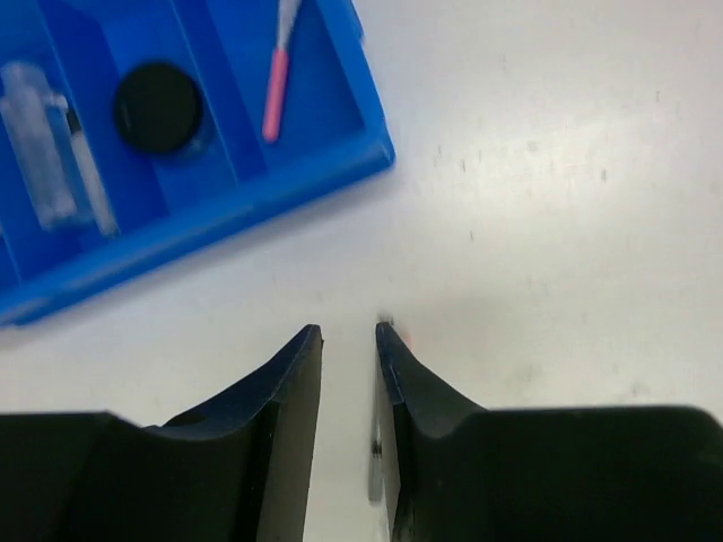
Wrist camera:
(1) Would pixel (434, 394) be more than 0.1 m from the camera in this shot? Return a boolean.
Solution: False
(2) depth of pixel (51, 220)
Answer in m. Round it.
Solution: 0.30
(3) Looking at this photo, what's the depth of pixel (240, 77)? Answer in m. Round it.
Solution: 0.30
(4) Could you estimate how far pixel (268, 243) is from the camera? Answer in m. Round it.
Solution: 0.31
